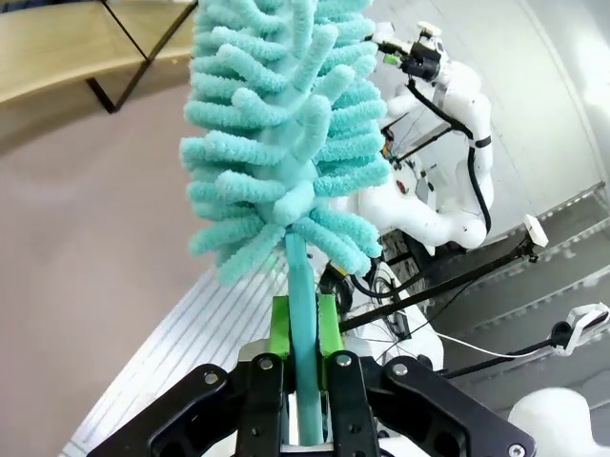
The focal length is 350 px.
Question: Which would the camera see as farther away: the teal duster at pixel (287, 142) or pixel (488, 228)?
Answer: pixel (488, 228)

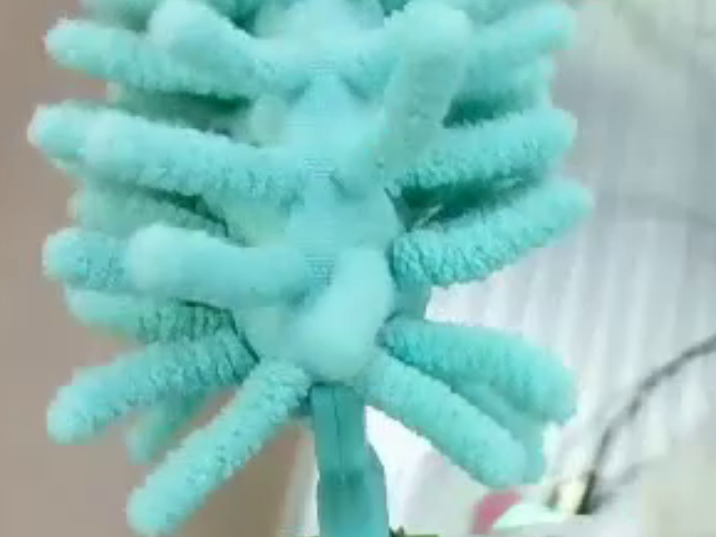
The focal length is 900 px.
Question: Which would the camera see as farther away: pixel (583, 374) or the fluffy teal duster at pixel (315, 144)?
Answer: pixel (583, 374)

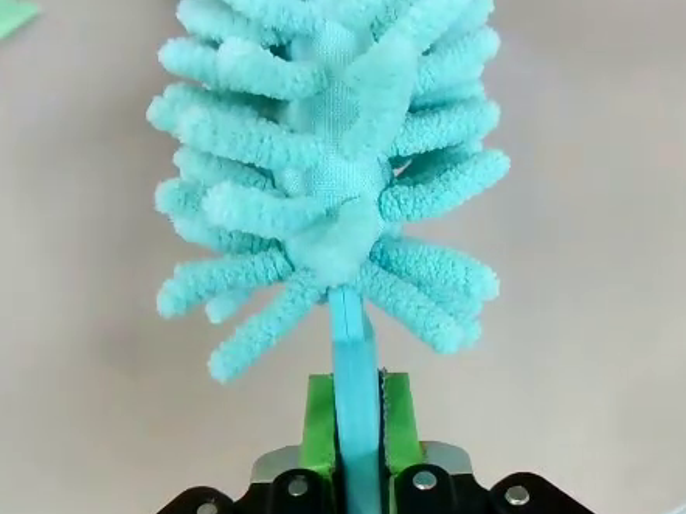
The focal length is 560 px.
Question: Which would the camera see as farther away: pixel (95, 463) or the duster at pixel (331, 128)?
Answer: pixel (95, 463)

